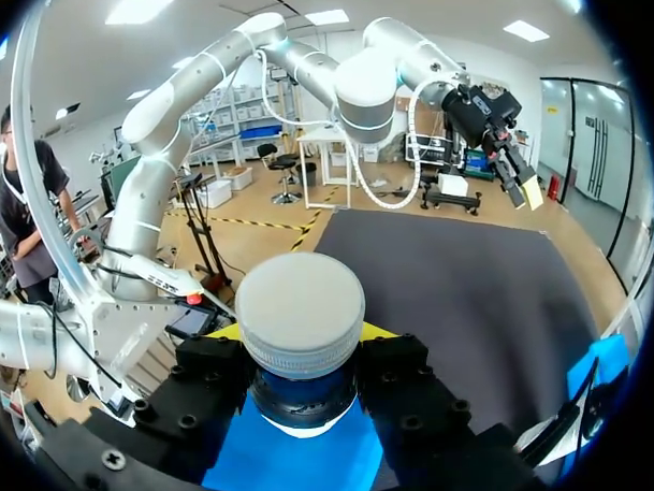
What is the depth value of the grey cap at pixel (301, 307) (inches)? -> Approximately 2.9 inches
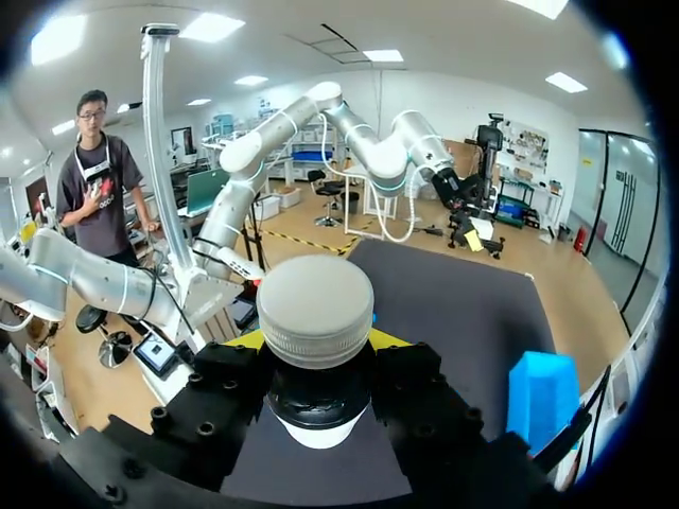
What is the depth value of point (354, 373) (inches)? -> Approximately 3.3 inches
